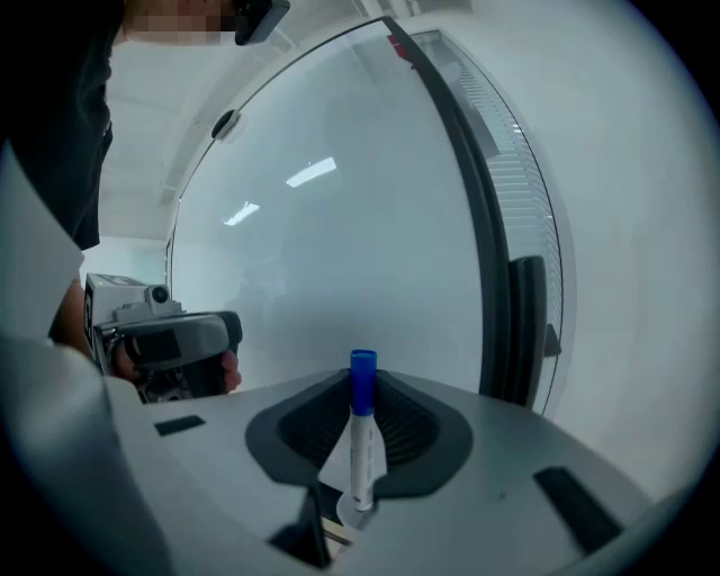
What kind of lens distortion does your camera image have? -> Strong fisheye distortion with dark corners
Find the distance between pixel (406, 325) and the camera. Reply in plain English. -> Depth: 13.1 centimetres.
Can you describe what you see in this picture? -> A pen-like marker stands upright at the gripper in front of a large glossy whiteboard, while a person at the left holds another device.
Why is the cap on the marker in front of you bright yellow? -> The marker's cap is actually blue, not yellow.
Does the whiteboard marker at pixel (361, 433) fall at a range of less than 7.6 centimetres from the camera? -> no
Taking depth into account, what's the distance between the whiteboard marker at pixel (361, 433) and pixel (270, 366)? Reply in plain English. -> Just about 16.7 centimetres.
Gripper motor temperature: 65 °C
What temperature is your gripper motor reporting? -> 65 °C
